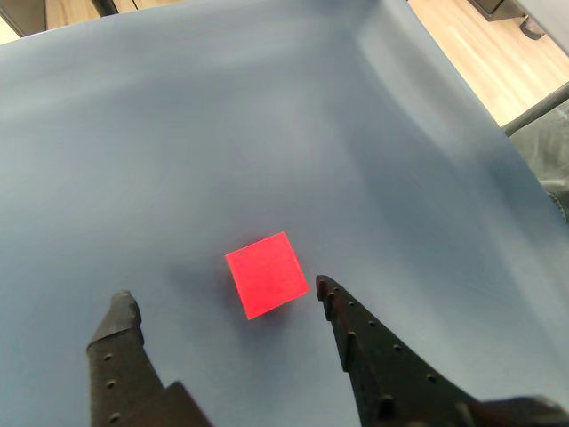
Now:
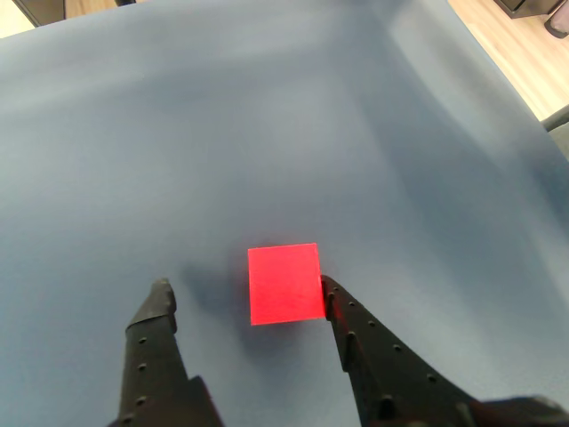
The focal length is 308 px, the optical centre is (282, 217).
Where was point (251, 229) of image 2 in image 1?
[185, 307]
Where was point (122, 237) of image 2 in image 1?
[46, 336]
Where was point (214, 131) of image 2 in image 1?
[141, 209]
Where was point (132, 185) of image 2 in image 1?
[56, 278]
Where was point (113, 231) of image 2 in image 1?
[37, 332]
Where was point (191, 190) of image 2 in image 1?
[119, 275]
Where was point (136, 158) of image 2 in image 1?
[59, 249]
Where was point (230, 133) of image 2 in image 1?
[157, 210]
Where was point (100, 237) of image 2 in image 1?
[23, 340]
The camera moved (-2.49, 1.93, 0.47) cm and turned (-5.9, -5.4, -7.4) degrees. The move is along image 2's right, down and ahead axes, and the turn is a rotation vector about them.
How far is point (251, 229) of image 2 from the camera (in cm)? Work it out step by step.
Match in image 1: (185, 307)
Lens distortion: small
Without the rotation = (185, 307) rotated by (5.9, 5.4, 7.4) degrees = (210, 261)
Disparity in x = 210 - 251 = -41 px
Pixels from centre = 210 - 282 = -72 px
Depth = (focal length * move right - pixels from centre * move ahead) / disparity = (308 * (-2.49) - (-72) * 0.47) / (-41) = (-766.92 - (-33.84)) / (-41) = -733.08 / (-41) = 17.9 cm
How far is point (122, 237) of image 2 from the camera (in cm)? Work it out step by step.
Match in image 1: (46, 336)
Lens distortion: small
Without the rotation = (46, 336) rotated by (5.9, 5.4, 7.4) degrees = (85, 268)
Disparity in x = 85 - 122 = -37 px
Pixels from centre = 85 - 282 = -197 px
Depth = (focal length * move right - pixels from centre * move ahead) / disparity = (308 * (-2.49) - (-197) * 0.47) / (-37) = (-766.92 - (-92.59)) / (-37) = -674.33 / (-37) = 18.2 cm
